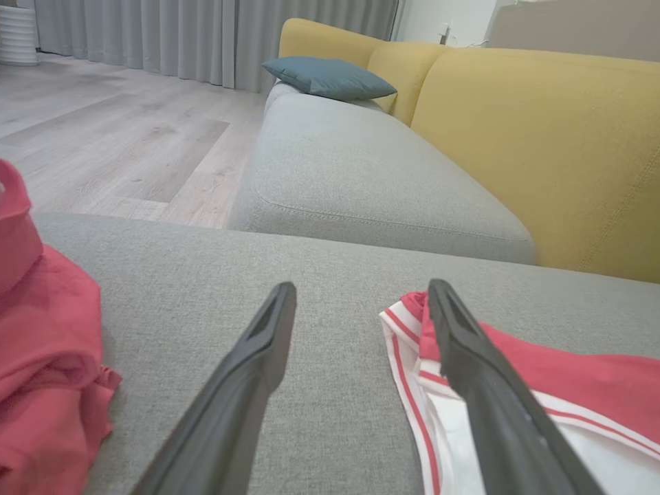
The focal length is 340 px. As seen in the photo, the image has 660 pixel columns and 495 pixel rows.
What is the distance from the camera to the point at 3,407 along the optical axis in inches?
4.50

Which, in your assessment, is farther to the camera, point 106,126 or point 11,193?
point 106,126

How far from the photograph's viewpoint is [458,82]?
3.637ft

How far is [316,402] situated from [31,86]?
8.872 ft

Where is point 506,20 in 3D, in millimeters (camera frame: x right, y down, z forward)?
(765, -992, 1408)

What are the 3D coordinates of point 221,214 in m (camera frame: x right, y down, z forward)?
(-0.352, -0.108, 1.141)

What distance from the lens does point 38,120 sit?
1567 millimetres

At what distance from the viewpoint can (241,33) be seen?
3.132 m

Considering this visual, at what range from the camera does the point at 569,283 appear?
37.7cm

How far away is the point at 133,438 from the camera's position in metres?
0.155

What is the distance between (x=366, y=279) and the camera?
302mm

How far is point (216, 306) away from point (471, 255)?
454mm

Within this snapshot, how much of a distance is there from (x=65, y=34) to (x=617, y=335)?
13.714 feet

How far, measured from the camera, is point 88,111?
6.032 ft

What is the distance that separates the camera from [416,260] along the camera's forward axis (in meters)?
0.357

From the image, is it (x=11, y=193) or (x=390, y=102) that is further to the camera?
(x=390, y=102)

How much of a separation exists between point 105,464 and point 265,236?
9.82 inches

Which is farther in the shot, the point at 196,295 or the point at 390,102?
the point at 390,102

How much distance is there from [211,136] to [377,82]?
0.911 meters

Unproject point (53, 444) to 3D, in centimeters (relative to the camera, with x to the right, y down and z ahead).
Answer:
(-9.4, 6.7, 11.4)

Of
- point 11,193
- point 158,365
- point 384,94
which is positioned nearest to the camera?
point 11,193

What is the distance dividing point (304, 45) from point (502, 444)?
283.5 cm

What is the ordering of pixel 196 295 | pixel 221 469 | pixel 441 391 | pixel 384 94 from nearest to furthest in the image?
pixel 221 469 → pixel 441 391 → pixel 196 295 → pixel 384 94
